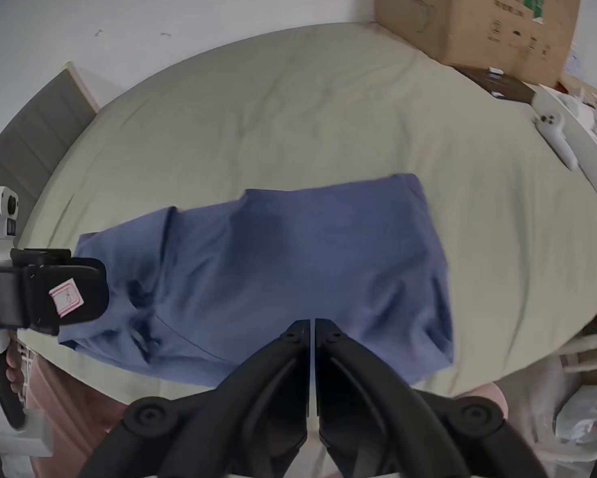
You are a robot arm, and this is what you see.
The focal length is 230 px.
Is it the case that pixel column 463, row 230 is closer to the camera than pixel column 145, row 239? True or false? -> true
Now determine: pixel column 486, row 106 or pixel column 249, row 268, which is farther from the camera? Reply in plain English. -> It's pixel column 486, row 106.
Compute the depth of pixel column 496, row 175 in camera coordinates. Give it in millimeters. Roughly is fine. Reply in plain English. -> About 200 millimetres.
Looking at this photo, what's the depth of pixel column 508, row 290, in millimeters? Roughly is fine. Reply in plain English. -> Its depth is about 145 millimetres.
How far off is pixel column 126, row 332 from whoever took this picture, in millimeters? Roughly is fine. Reply in plain English. -> Maybe 182 millimetres.
